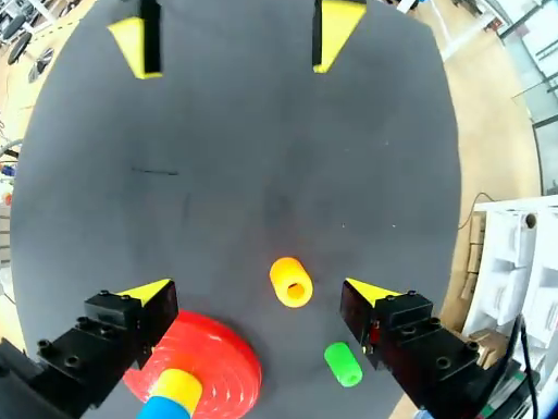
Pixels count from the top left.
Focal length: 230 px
**Question:** What's the depth of the point at (186, 268) in this frame? (Unit: cm) Use a full sentence.
**Answer:** Measured from the camera, the point at (186, 268) is 20.5 cm away.

**Question:** the point at (360, 38) further from lens than the point at (148, 41)
**Answer:** yes

**Question:** Work out how far the point at (329, 290) is from the camera's viewpoint. (Unit: cm) Use a full sentence.
**Answer:** The distance from the camera to the point at (329, 290) is 21.4 cm.

